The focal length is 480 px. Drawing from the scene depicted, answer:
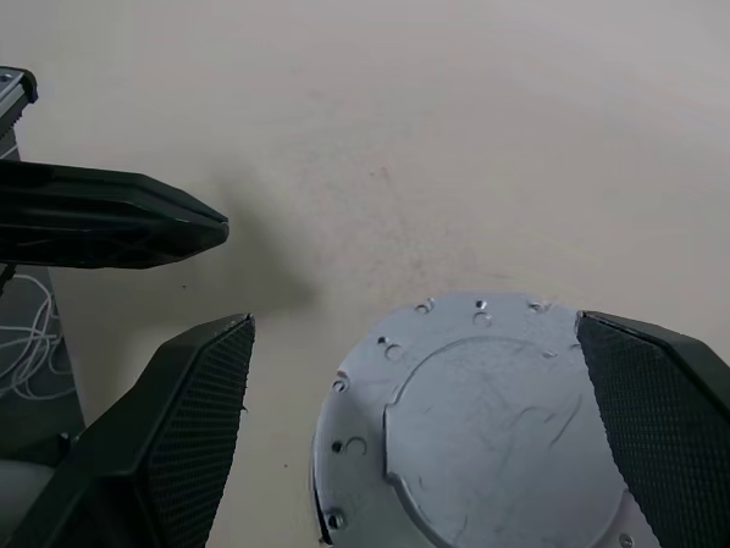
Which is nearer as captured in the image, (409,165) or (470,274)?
(470,274)

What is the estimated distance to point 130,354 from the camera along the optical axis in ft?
0.613

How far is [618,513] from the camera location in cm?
9.4

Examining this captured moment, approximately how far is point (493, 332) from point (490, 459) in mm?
31

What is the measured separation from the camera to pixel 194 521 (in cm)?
6.9

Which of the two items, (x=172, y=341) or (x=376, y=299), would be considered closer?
(x=172, y=341)

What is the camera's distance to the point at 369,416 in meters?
0.111

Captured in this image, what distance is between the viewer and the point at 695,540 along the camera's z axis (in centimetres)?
6.6

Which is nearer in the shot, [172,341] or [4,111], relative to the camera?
[172,341]

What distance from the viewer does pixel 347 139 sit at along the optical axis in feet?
0.911

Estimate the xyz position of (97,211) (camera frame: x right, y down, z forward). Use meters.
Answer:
(-0.080, -0.019, 0.143)

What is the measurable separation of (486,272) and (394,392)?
0.111 metres

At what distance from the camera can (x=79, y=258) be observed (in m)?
0.149

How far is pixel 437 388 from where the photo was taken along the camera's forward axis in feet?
0.371

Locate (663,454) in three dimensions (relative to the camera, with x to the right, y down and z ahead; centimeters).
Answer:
(4.6, 2.8, 7.3)

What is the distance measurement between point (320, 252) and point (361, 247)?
1.9 centimetres

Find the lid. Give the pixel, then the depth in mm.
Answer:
(490, 441), 104 mm

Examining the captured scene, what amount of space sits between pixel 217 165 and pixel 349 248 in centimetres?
9.7
